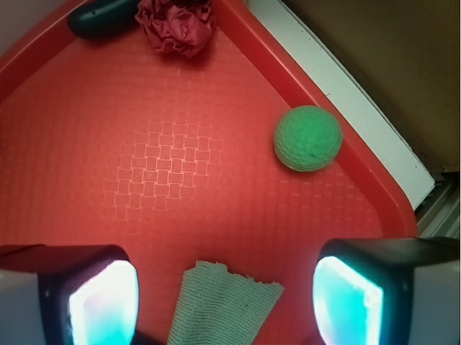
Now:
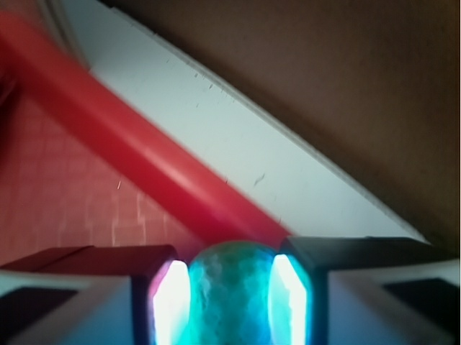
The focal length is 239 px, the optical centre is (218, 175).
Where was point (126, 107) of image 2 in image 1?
[276, 42]
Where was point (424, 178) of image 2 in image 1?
[416, 109]
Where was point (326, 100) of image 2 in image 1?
[372, 57]
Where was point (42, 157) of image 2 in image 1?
[222, 60]
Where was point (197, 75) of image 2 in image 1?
[303, 31]
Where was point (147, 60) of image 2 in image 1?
[276, 17]
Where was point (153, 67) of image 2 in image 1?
[279, 22]
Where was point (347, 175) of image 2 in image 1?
[375, 104]
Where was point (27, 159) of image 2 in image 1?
[214, 60]
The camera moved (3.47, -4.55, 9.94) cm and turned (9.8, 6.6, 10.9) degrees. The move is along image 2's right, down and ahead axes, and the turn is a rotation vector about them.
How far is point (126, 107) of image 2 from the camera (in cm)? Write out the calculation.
Match in image 1: (276, 42)
Lens distortion: too large to triangulate
Estimated depth ≈ 7.6 cm
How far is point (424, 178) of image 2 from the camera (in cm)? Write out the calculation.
Match in image 1: (416, 109)
Lens distortion: too large to triangulate
Estimated depth ≈ 8.9 cm
